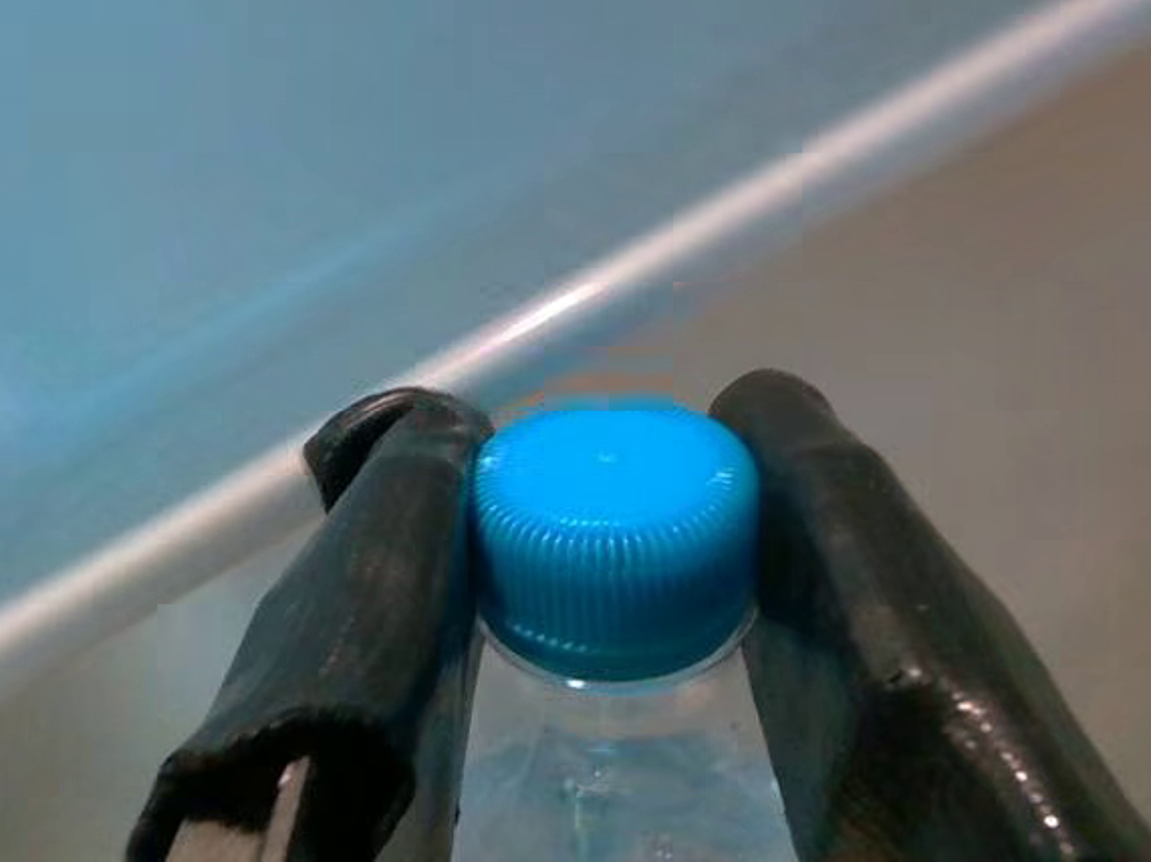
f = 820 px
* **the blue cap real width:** 2.6 cm.
